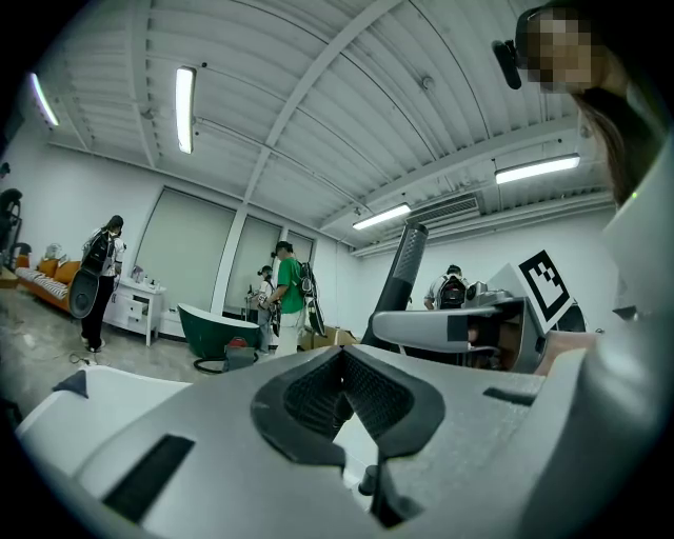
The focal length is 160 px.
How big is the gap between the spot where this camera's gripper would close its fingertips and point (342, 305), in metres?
4.16

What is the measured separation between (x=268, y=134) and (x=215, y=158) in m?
1.12

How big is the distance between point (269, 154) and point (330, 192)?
119.0cm

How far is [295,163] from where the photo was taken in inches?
70.84

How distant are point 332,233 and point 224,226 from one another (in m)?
2.41

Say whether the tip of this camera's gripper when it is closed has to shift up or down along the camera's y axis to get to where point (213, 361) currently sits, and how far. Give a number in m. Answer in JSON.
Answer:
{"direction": "down", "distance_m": 1.244}

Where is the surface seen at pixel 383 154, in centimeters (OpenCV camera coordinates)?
(58.2, -147.1, 174.3)

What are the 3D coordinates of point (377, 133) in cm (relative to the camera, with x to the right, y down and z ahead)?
(44.7, -155.5, 146.9)

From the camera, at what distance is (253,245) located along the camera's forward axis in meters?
3.01

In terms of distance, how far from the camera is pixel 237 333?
1995 mm

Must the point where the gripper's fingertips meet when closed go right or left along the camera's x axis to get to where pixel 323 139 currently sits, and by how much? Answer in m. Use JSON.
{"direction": "left", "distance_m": 0.189}

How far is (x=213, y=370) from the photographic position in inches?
56.41

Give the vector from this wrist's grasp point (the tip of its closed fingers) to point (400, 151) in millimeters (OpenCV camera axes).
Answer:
(768, -1522, 1532)

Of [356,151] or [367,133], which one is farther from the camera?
[356,151]

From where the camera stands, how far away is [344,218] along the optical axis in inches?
121.55

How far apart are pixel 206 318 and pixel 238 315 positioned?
3.252 ft

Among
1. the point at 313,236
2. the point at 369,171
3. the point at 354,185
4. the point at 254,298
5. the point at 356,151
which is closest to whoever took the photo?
the point at 356,151

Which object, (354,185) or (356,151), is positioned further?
(354,185)

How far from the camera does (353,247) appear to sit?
4556 mm

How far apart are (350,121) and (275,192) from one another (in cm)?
191.1

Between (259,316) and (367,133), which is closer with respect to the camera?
(367,133)

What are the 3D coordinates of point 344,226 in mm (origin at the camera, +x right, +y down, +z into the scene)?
(155, -1008, 3763)

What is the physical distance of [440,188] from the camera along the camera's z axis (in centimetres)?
208.6

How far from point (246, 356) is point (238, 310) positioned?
147.5cm

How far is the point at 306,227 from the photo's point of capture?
3.76 metres

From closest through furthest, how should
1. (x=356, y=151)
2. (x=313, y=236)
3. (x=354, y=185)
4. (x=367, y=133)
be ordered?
(x=367, y=133) → (x=356, y=151) → (x=354, y=185) → (x=313, y=236)

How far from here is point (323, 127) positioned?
58.09 inches
